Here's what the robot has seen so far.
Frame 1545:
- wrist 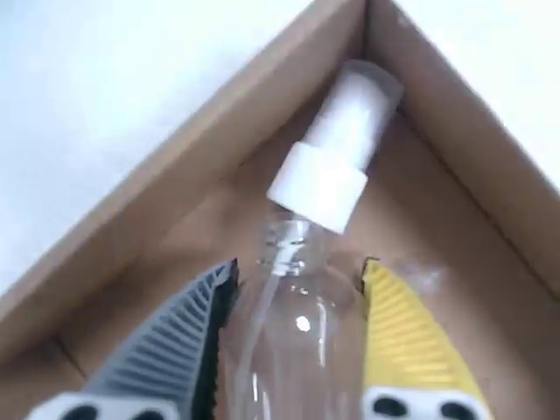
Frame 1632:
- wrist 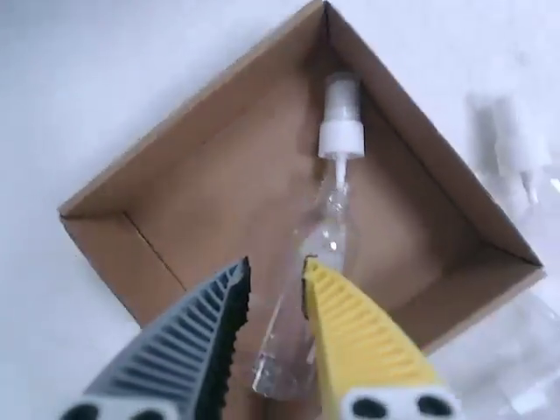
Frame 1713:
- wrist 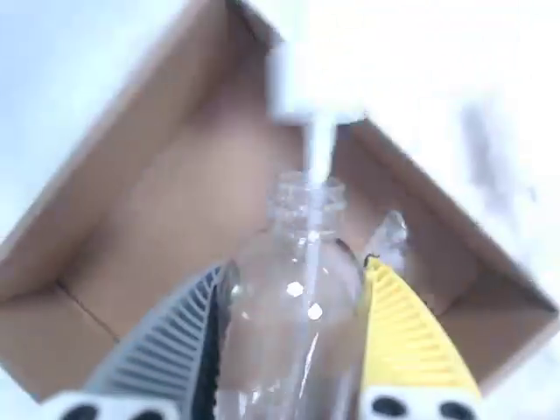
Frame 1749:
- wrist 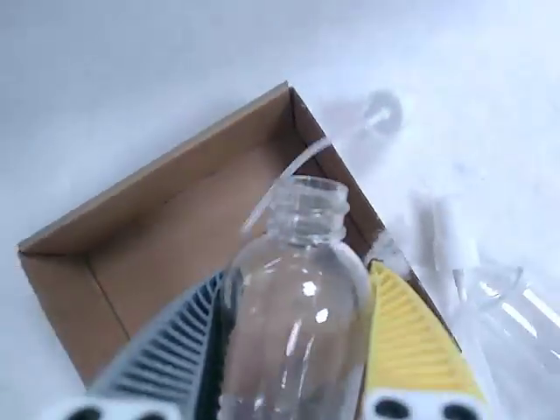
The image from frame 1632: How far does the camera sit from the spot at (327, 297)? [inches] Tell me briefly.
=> It's 4.5 in away.
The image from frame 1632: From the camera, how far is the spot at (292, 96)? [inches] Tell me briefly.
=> Depth: 9.3 in.
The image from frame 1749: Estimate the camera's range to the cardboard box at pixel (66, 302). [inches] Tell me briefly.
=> The cardboard box at pixel (66, 302) sits about 7.9 in away.
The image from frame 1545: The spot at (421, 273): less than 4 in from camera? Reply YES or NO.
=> NO
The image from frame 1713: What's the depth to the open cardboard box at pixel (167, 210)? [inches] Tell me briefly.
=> About 7.6 in.
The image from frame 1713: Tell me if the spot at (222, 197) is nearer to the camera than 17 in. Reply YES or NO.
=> YES
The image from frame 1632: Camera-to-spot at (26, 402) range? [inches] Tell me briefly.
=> That's 10.6 in.
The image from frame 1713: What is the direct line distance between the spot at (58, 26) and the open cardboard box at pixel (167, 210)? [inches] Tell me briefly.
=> Estimated: 4.3 in.
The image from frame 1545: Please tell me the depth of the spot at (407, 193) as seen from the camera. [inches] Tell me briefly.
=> I'd estimate 5.5 in.
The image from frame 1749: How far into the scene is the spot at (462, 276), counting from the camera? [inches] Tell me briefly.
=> It's about 9.2 in away.
